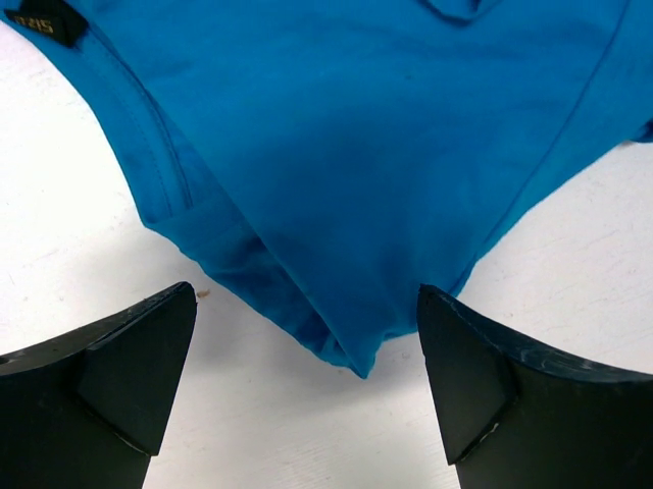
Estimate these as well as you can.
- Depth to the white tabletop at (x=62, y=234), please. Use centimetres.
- It's about 17.8 centimetres away.
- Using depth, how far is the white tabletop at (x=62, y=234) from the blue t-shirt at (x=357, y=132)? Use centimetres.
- It's about 13.7 centimetres.
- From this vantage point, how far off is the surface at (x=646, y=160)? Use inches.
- It's 6.7 inches away.
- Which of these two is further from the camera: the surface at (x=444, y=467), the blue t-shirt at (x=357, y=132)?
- That would be the surface at (x=444, y=467).
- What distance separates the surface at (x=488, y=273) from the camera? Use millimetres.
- Roughly 189 millimetres from the viewpoint.
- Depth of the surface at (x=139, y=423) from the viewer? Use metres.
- Looks like 0.105 metres.
